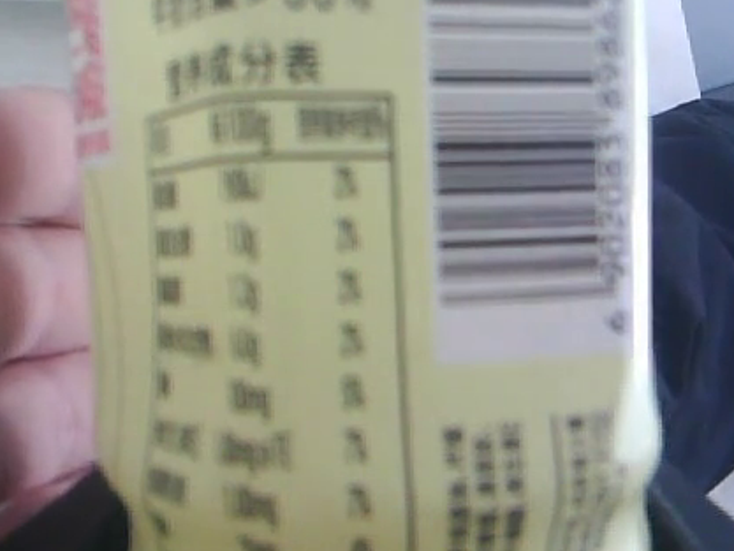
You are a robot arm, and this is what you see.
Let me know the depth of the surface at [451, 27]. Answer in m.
0.063 metres

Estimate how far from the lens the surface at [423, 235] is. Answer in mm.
63 millimetres

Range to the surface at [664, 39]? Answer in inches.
19.7 inches

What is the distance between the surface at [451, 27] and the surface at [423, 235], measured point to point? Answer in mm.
15 millimetres

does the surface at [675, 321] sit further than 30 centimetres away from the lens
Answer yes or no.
No

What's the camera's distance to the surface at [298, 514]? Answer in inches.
2.5 inches

